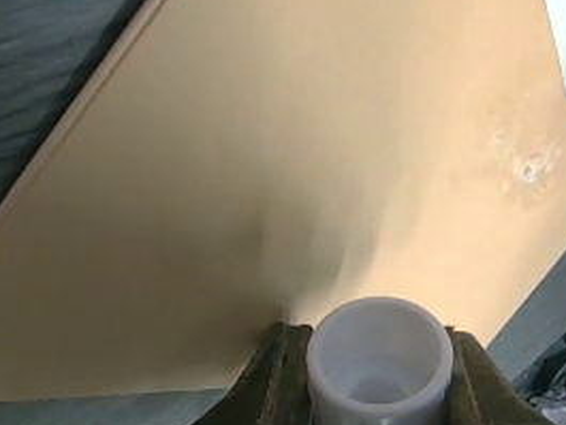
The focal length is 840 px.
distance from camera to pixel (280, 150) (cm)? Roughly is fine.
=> About 11 cm from the camera.
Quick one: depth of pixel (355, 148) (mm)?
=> I'd say 130 mm.
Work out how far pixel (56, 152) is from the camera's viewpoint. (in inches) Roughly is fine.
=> 3 in, roughly.
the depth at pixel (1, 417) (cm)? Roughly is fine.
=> Depth: 11 cm.
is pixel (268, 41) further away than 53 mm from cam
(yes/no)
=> yes
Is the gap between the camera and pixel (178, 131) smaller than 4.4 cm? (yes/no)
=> no
